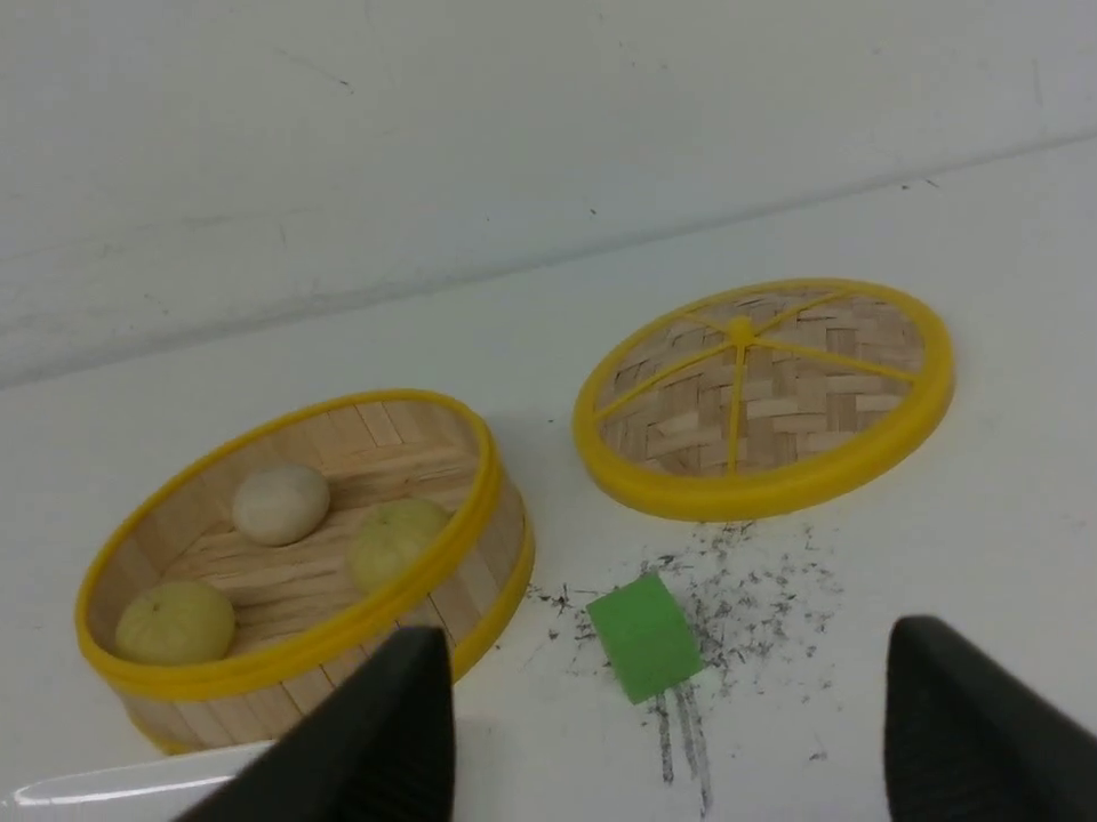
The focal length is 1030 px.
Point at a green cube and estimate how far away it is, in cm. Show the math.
Position in the image: (639, 620)
Endpoints: (621, 586), (670, 688)
Size in the image = √((670 − 621)² + (688 − 586)²) = 113 px
Real size ≈ 4.7 cm
Depth = focal length × real size / size in the image = 1030 × 4.7 / 113 = 42.8 cm
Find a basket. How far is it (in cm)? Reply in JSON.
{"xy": [395, 443], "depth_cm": 62.2}
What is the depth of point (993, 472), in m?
0.497
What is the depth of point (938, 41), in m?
0.728
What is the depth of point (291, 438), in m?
0.627
